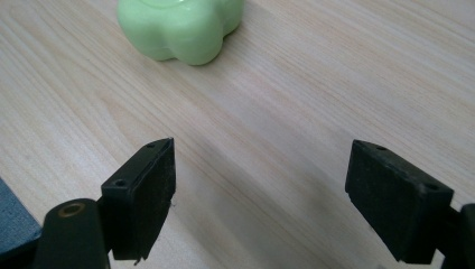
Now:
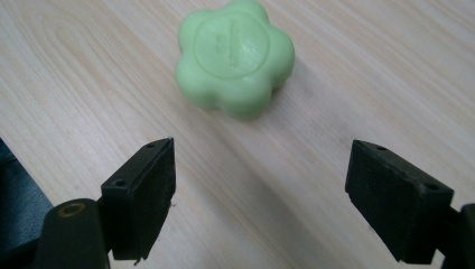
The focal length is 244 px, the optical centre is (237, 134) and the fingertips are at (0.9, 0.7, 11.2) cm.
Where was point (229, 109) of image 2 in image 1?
[175, 43]
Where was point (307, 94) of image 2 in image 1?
[267, 35]
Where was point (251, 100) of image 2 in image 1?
[194, 26]
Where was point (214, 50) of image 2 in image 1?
out of view
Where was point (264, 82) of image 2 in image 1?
[206, 7]
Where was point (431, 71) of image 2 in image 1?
out of view
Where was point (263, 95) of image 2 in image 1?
[208, 21]
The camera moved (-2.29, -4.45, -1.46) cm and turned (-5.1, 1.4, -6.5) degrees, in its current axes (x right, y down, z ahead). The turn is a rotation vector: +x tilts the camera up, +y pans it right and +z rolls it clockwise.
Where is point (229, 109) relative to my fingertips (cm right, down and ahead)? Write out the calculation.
In image 1: (175, 43)
Lens distortion: small
Without the rotation = (175, 43) rotated by (5.1, -1.4, 6.5) degrees = (179, 10)
Shift in y = 10 - 109 = -99 px
Pixels from centre = 10 - 134 = -124 px
Depth = (focal length × move down - pixels from centre × move ahead) / shift = (244 × (-4.45) - (-124) × (-1.46)) / (-99) = (-1085.8 - 181.04) / (-99) = -1266.84 / (-99) = 12.8 cm
Right of the camera = (x - centre x) × depth / focal length = (229 - 237) × 12.8 / 244 = -0.4 cm
Down from the camera = (y - centre y) × depth / focal length = (109 - 134) × 12.8 / 244 = -1.3 cm
From the fingertips = (right, down, depth) - fingertips = (-0.4, -1.3, 12.8) - (0.9, 0.7, 11.2) = (-1.3, -2.0, 1.6) cm
Between the fingers? no
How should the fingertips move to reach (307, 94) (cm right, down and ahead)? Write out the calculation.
In image 1: (267, 35)
Lens distortion: small
Without the rotation = (267, 35) rotated by (5.1, -1.4, 6.5) degrees = (275, 13)
Shift in y = 13 - 94 = -81 px
Pixels from centre = 13 - 134 = -121 px
Depth = (focal length × move down - pixels from centre × move ahead) / shift = (244 × (-4.45) - (-121) × (-1.46)) / (-81) = (-1085.8 - 176.66) / (-81) = -1262.46 / (-81) = 15.6 cm
Right of the camera = (x - centre x) × depth / focal length = (307 - 237) × 15.6 / 244 = 4.5 cm
Down from the camera = (y - centre y) × depth / focal length = (94 - 134) × 15.6 / 244 = -2.6 cm
From the fingertips = (right, down, depth) - fingertips = (4.5, -2.6, 15.6) - (0.9, 0.7, 11.2) = (3.6, -3.3, 4.4) cm
Between the fingers? no
